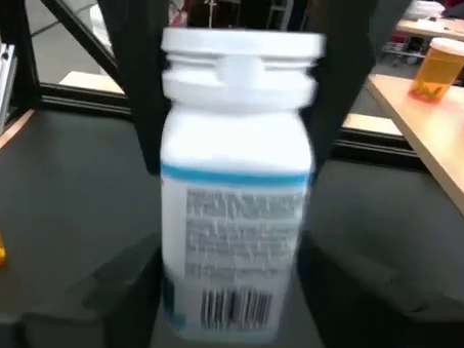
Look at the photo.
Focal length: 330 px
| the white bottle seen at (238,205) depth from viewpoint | 79 mm |
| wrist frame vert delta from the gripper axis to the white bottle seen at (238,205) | 24 mm up |
